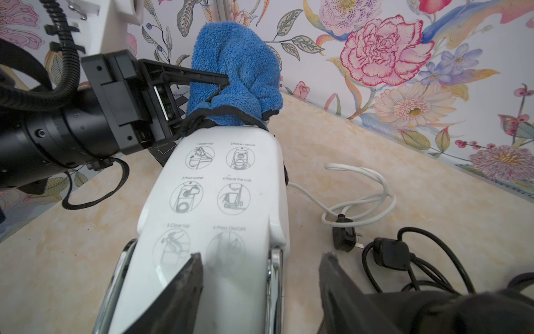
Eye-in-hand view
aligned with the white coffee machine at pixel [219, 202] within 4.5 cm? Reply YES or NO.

YES.

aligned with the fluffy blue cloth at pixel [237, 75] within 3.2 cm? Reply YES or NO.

NO.

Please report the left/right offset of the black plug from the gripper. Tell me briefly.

19.3 cm to the right, approximately.

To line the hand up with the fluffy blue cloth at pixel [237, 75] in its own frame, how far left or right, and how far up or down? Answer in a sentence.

You'd move 2.5 cm to the left and 7.6 cm up.

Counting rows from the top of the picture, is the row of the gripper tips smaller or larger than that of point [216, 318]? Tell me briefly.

The row number is smaller for the gripper tips.

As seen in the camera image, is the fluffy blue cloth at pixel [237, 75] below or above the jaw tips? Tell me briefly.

In the camera image, the fluffy blue cloth at pixel [237, 75] is above the jaw tips.

